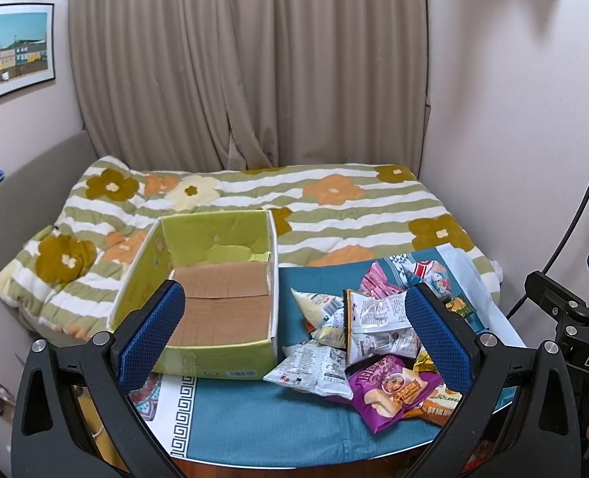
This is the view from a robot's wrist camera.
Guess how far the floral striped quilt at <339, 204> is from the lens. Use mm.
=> 1168mm
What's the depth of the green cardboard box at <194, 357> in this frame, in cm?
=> 33.6cm
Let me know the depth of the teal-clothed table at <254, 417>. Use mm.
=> 343mm
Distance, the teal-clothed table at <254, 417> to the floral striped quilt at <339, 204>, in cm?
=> 97.2cm
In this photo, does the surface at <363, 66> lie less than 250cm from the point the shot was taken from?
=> Yep
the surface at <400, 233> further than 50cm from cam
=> Yep
